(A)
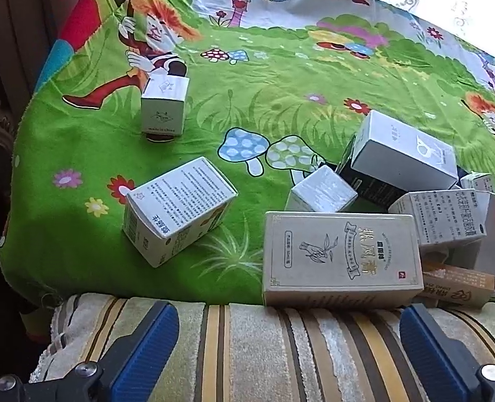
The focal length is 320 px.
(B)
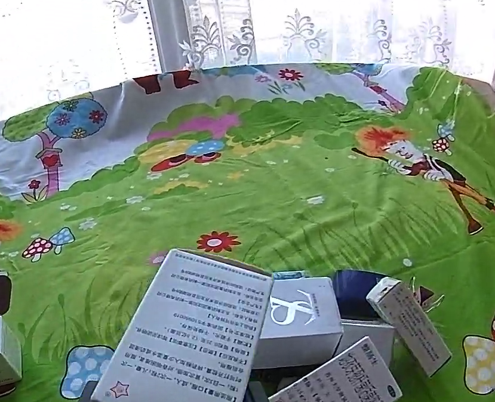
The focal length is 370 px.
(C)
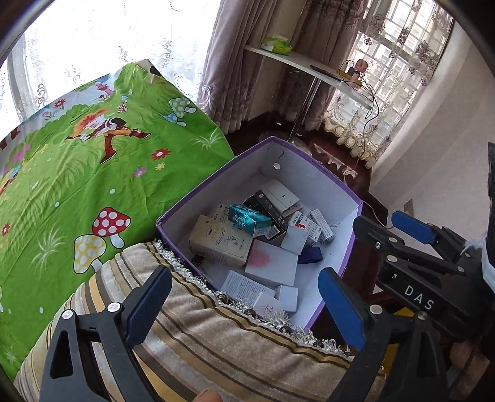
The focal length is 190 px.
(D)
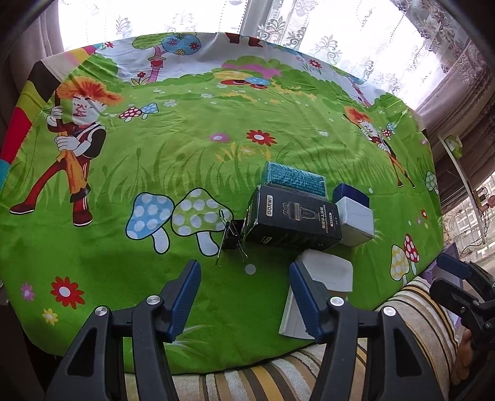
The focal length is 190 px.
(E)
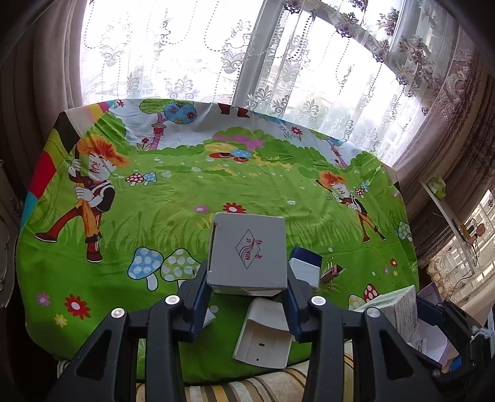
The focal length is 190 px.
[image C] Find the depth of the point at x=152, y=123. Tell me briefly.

The point at x=152, y=123 sits about 34.1cm away.

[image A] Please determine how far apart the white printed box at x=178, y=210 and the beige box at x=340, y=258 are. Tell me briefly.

It comes to 10.1cm.

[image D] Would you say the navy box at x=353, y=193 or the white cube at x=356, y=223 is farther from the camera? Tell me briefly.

The navy box is the more distant one.

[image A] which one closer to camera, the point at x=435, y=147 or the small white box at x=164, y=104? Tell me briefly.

It looks like the point at x=435, y=147 is nearer.

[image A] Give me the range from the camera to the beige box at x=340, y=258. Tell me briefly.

About 17.5cm.

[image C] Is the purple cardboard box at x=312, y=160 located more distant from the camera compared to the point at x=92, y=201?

Yep

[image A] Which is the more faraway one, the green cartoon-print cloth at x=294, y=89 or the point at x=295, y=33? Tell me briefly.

The point at x=295, y=33.

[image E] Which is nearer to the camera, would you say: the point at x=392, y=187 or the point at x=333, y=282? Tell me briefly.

That's the point at x=333, y=282.

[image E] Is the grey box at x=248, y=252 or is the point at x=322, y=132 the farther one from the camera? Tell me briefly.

The point at x=322, y=132 is the farther one.

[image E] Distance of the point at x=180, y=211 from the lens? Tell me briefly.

29.6cm.

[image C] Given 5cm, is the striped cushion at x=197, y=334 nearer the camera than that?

Nope

